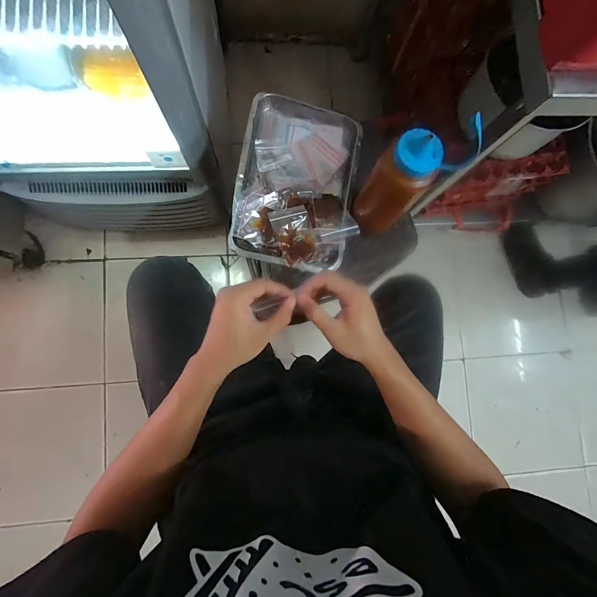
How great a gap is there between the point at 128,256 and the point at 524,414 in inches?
58.96

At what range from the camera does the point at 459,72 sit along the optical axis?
2.507 feet

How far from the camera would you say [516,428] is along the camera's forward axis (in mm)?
1193

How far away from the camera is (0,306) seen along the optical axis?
3.415ft

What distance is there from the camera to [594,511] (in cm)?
111.7

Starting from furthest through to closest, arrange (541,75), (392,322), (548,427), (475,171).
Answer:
1. (548,427)
2. (475,171)
3. (392,322)
4. (541,75)

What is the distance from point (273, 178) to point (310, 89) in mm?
832

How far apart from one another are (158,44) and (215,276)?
726mm

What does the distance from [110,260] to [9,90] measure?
0.483 meters

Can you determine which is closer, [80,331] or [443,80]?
[443,80]

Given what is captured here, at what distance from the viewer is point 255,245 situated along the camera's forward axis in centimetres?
56.5

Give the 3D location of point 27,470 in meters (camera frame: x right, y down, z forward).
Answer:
(-0.830, 0.528, 1.007)

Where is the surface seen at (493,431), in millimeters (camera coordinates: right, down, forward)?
(685, 469, 1176)

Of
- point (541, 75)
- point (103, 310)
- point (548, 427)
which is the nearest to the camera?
point (541, 75)

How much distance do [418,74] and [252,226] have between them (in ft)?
2.159

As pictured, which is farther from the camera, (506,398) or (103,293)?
(506,398)

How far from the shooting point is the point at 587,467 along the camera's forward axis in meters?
1.147

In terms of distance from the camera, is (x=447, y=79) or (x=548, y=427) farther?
(x=548, y=427)

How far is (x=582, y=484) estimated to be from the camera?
1137mm

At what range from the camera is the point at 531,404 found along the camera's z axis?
1197 mm

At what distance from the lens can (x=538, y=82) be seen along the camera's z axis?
1.294 ft

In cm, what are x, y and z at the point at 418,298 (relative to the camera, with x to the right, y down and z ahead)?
(23.4, 0.0, 64.9)

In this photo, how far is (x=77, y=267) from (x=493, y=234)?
4.646 ft
